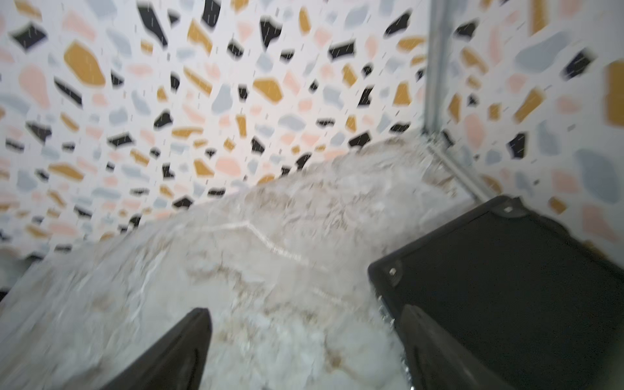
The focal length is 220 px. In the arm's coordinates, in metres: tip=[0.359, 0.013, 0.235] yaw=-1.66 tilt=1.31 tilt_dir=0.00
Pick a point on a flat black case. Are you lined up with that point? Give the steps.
Flat black case: at (506, 269)
Going straight down, the gripper lands: below the image
Gap right in the image ≈ 0.158 m
Gap up in the image ≈ 0.081 m
Image right, in the arm's axes = (cos(yaw), sin(yaw)) = (cos(-1.66), sin(-1.66)) = (-0.089, -0.996)
Image up, in the arm's axes = (-sin(yaw), cos(yaw)) = (0.996, -0.089)
Move = gap right × image right + gap up × image up = 0.158 × (-0.089, -0.996) + 0.081 × (0.996, -0.089) = (0.067, -0.165) m
Target = tip + move = (0.359, 0.013) + (0.067, -0.165) = (0.426, -0.152) m
Distance to move = √(0.067² + (-0.165)²) = 0.178 m
Lined up (within 0.02 m)? 0.178 ≥ 0.02, so no
